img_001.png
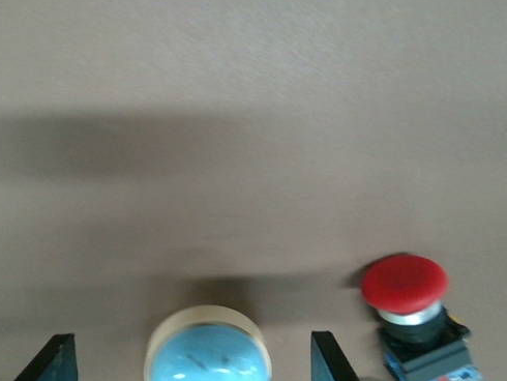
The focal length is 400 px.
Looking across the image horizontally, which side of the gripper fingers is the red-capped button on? right
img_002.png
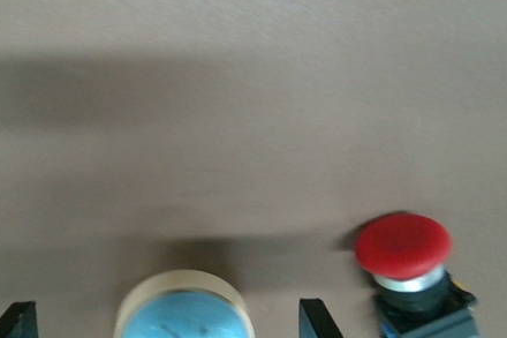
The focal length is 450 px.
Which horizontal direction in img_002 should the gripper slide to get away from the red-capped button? left
